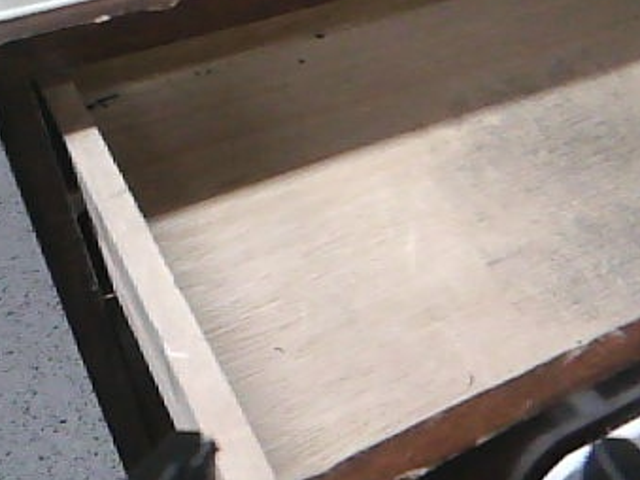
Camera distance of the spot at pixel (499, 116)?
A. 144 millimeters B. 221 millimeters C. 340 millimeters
C.
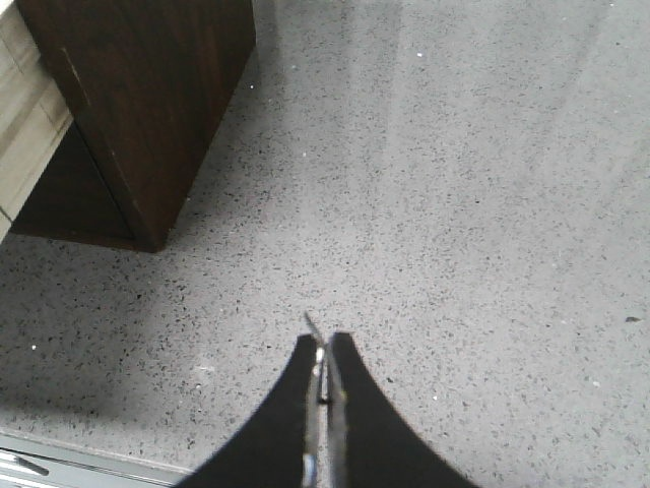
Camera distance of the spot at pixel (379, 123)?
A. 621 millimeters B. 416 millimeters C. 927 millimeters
B.
